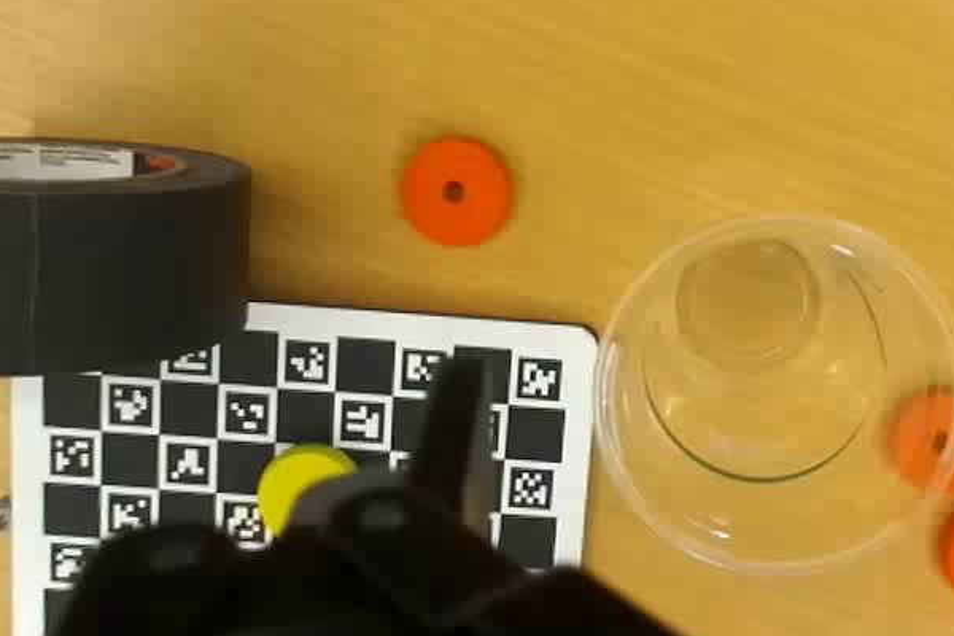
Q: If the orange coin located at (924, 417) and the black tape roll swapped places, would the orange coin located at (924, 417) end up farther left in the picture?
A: Yes
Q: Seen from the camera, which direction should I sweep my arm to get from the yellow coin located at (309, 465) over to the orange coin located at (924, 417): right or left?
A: Right
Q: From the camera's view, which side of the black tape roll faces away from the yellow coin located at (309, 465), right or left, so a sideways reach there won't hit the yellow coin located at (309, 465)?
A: Left
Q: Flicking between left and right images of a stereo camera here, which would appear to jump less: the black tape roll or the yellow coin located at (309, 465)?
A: The yellow coin
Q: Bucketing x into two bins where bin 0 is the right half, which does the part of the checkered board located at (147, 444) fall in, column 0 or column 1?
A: Column 1
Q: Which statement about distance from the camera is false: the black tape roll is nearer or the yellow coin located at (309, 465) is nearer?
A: The yellow coin is nearer
